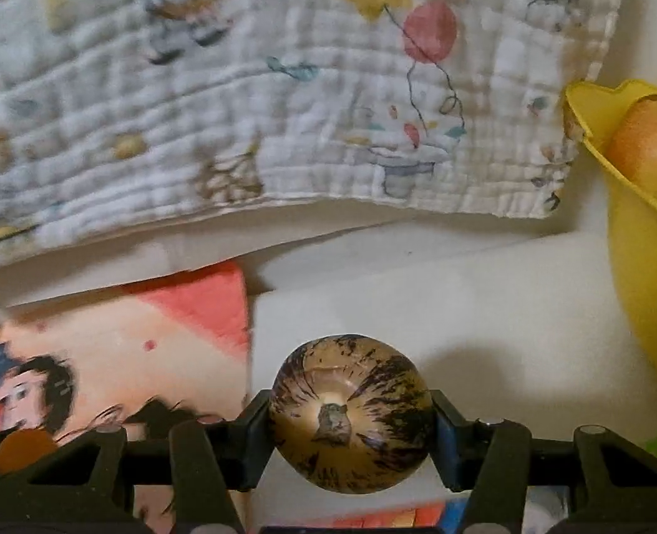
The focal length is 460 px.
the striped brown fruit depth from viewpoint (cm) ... 11.3
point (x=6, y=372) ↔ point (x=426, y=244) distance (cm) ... 28.7
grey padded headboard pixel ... can't see any grey padded headboard
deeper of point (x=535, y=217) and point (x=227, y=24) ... point (x=535, y=217)
